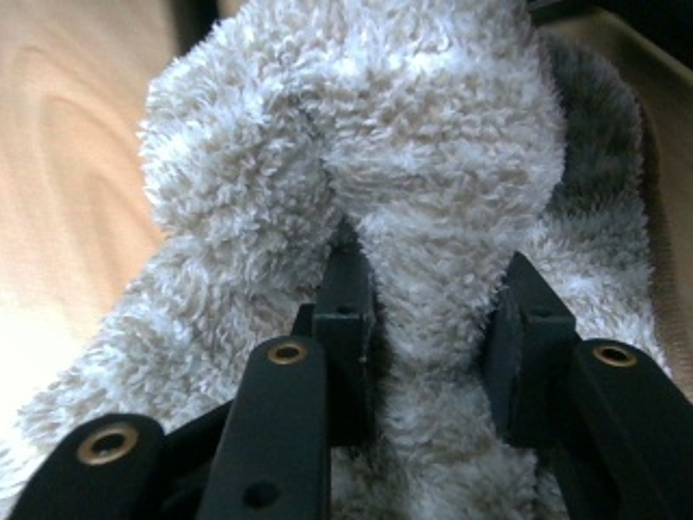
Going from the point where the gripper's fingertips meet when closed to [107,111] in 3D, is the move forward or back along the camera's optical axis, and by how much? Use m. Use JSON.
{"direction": "forward", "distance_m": 0.049}

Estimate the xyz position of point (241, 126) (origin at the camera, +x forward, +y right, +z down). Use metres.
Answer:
(0.089, -0.019, -0.025)

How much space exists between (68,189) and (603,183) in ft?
0.49

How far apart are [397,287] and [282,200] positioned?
0.090 ft

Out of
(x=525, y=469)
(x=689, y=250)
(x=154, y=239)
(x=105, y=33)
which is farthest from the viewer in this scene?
(x=105, y=33)

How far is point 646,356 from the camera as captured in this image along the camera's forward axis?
0.07 meters

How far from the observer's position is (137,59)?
0.579 feet

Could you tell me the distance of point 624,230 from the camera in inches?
4.37

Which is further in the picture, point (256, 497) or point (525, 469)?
point (525, 469)

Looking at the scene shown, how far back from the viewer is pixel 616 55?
0.716 feet

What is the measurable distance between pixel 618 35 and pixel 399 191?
21.6 centimetres

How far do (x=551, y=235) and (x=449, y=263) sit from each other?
39mm

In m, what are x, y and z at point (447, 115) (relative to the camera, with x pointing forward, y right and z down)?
(0.082, 0.018, -0.025)

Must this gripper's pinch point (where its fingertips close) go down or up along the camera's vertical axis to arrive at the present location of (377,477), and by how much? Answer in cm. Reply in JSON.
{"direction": "down", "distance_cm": 3.0}

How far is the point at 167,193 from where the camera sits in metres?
0.09

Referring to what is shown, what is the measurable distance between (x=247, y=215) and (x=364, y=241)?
23 mm

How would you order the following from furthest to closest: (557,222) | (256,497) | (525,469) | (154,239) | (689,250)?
(689,250), (154,239), (557,222), (525,469), (256,497)

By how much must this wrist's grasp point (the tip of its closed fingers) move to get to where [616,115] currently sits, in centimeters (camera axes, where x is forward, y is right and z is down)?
(0.6, 5.4, -4.6)

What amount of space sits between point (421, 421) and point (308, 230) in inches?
1.63

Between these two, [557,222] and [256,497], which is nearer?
[256,497]

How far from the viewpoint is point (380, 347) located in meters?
0.09

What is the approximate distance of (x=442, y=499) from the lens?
3.07 inches

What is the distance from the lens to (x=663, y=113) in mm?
199

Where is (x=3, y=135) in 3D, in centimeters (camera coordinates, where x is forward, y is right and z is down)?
(15.0, -10.5, -3.8)

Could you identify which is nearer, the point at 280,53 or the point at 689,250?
the point at 280,53

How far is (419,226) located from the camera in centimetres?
8.4

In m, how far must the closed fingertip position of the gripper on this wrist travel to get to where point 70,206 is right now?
0.10
